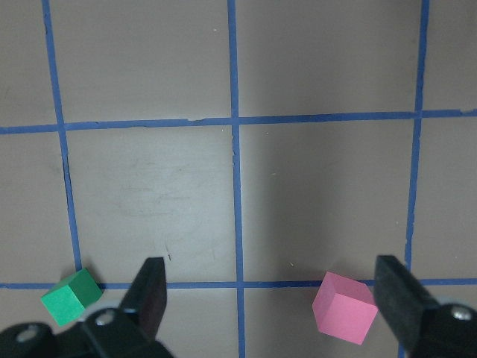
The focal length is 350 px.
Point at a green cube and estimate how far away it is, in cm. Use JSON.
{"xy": [71, 296], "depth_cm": 46.8}
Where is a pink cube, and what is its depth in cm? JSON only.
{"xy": [343, 307], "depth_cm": 44.4}
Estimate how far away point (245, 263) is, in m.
0.505
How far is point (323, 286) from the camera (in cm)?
49.4
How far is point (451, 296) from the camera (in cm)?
50.2
